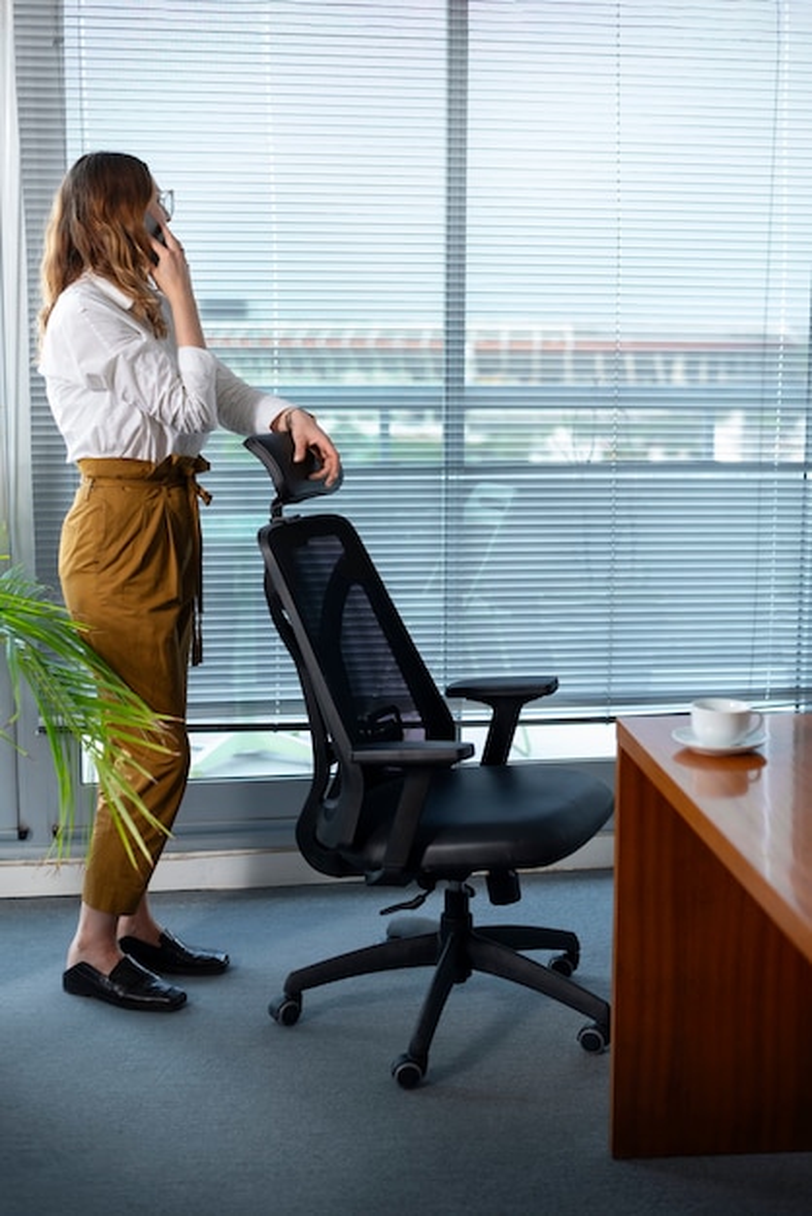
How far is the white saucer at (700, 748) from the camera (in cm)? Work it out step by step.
Opposite edges: (673, 740), (766, 739)
Real span ≈ 13.3 cm
Span in pixels = √((766 - 673)² + (740 - 739)²) = 93 px
Focal length ≈ 1490 px
Depth = focal length × real span / span in pixels = 1490 × 13.3 / 93 = 213.1 cm
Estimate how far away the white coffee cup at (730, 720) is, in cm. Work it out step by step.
Opposite edges: (690, 723), (761, 723)
Real span ≈ 10.0 cm
Span in pixels = 761 - 690 = 71 px
Depth = focal length × real span / span in pixels = 1490 × 10.0 / 71 = 209.9 cm
